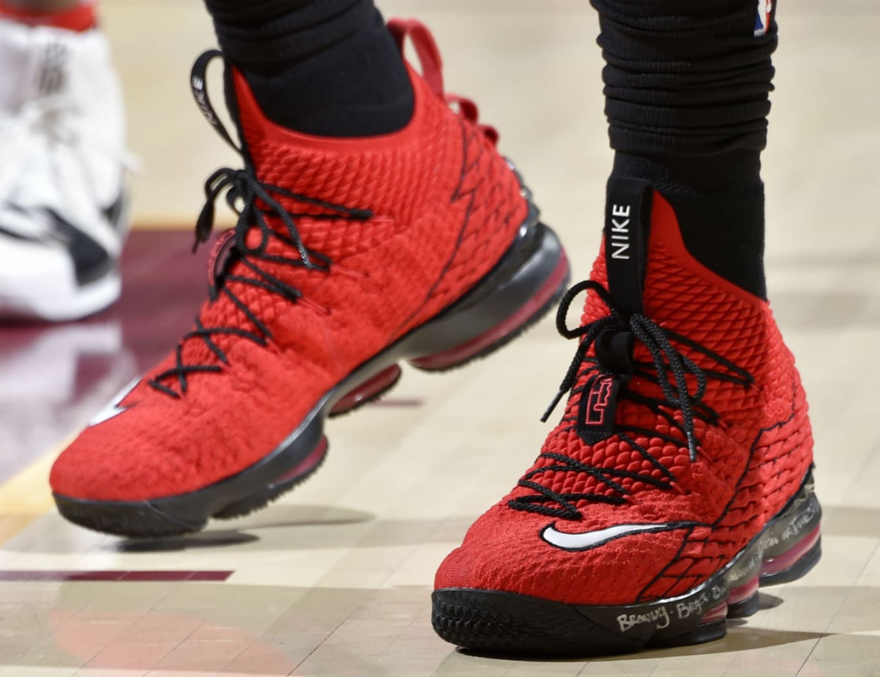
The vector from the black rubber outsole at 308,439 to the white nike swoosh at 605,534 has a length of 0.24 m.
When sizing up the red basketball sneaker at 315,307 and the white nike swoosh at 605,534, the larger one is the red basketball sneaker.
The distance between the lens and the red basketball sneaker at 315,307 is 1.31 m.
